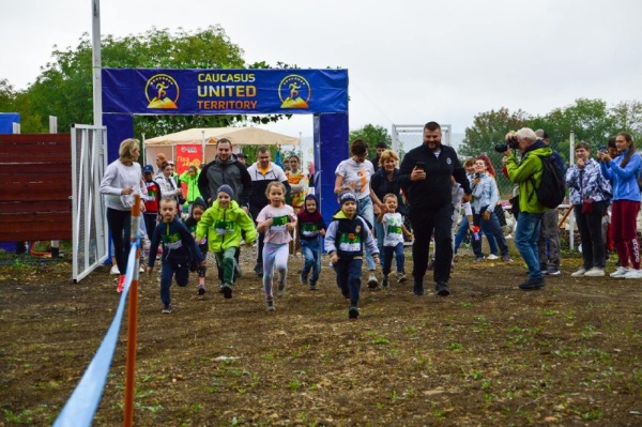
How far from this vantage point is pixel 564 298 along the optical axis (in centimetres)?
1170

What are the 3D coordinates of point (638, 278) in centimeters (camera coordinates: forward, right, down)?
(1418, 452, 93)

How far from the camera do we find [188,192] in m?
22.5

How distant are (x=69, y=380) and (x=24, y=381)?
1.12 feet

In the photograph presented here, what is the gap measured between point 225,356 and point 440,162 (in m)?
4.67

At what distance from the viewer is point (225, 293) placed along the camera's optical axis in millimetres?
12266

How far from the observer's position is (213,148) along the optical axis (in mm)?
35750

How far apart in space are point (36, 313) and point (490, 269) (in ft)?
25.0

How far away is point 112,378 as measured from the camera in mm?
7574

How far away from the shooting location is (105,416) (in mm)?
6352

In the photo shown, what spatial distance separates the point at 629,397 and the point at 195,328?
16.0 feet

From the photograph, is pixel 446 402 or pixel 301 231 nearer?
pixel 446 402

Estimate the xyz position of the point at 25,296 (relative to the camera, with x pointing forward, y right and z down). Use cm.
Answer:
(1363, -405, 114)

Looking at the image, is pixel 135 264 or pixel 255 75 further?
pixel 255 75

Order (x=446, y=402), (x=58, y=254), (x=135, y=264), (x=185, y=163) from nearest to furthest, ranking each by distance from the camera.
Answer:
(x=135, y=264) < (x=446, y=402) < (x=58, y=254) < (x=185, y=163)

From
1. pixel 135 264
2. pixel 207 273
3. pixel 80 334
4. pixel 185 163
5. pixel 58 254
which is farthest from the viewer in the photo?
pixel 185 163

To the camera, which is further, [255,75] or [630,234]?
[255,75]

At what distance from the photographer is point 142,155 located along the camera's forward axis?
34969mm

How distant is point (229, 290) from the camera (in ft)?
40.1

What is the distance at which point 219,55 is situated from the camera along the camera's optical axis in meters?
54.0

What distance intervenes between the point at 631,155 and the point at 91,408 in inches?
450

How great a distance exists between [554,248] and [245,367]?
848 cm

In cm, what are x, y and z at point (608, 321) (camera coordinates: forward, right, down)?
(984, 284, 107)
